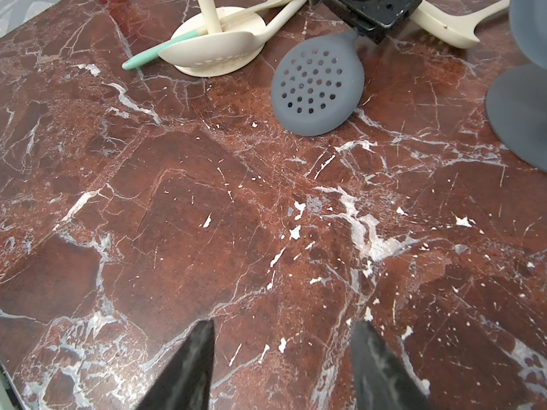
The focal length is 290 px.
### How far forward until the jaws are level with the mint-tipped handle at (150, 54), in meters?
0.35 meters along the approach axis.

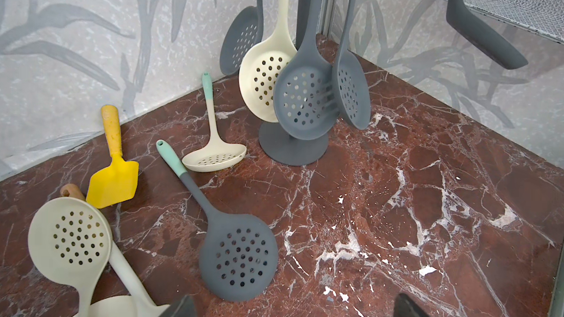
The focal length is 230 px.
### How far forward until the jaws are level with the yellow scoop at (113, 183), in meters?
0.25 meters along the approach axis.

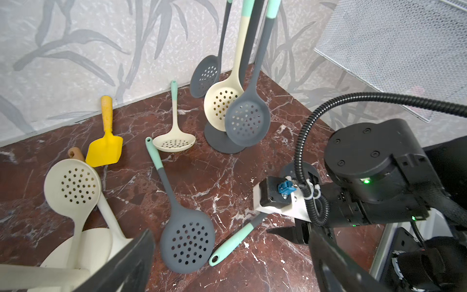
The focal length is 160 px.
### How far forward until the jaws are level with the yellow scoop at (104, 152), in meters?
0.27 meters along the approach axis.

